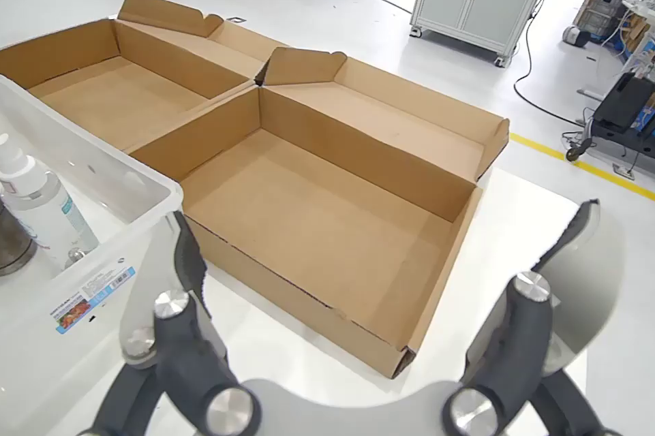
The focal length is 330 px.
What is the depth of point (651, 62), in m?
1.755
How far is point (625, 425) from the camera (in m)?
0.791
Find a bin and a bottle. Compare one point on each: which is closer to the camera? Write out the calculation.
Bin: pixel (144, 198), depth ≈ 29.0 cm
Bottle: pixel (37, 205), depth ≈ 23.8 cm
Compare the depths: 23.8 < 29.0
Closer: bottle
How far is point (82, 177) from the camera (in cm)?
34.2
